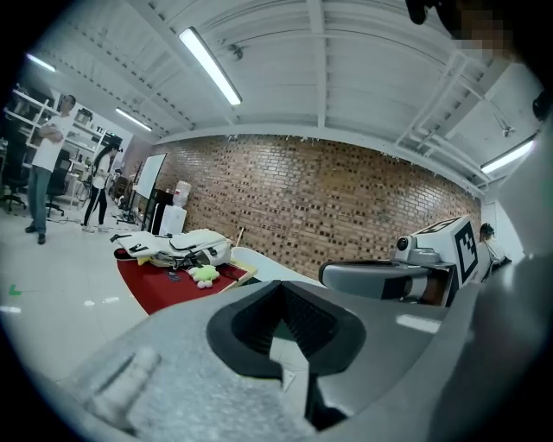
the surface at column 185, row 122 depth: 236.6cm
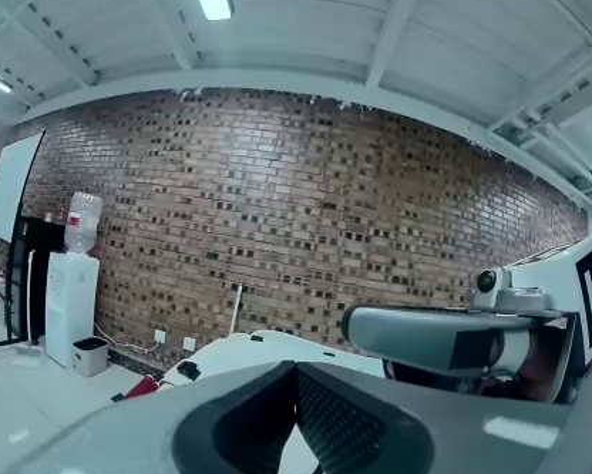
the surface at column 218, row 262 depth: 140.8cm
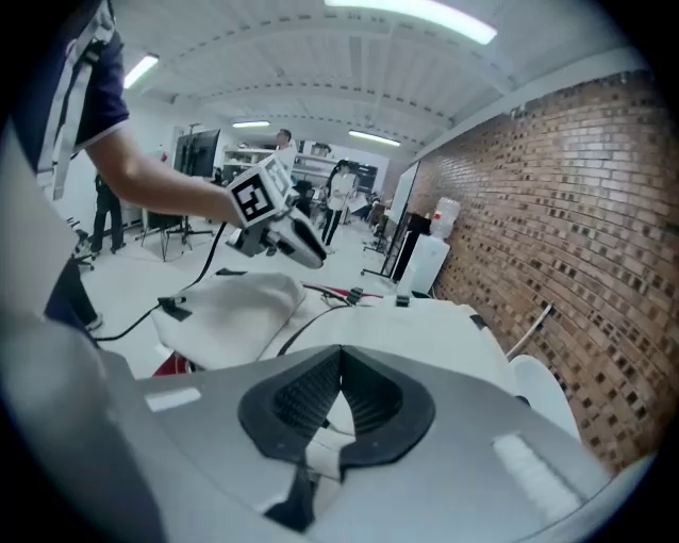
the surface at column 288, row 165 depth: 197.1cm
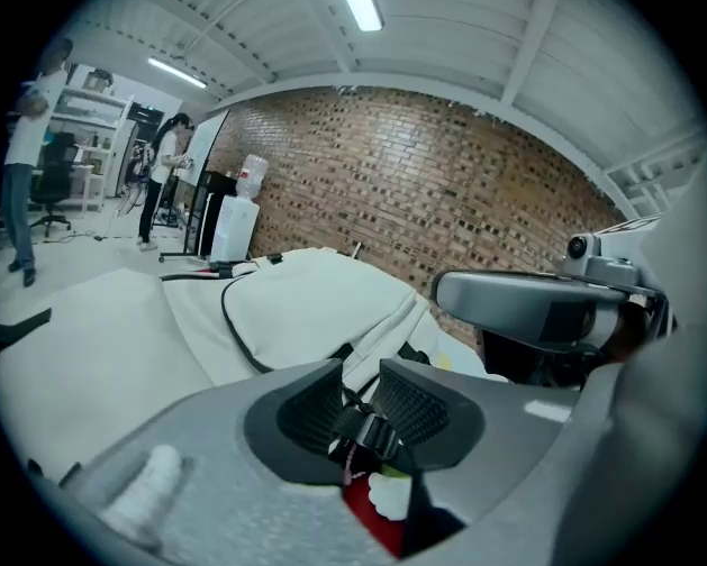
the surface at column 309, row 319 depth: 20.0cm
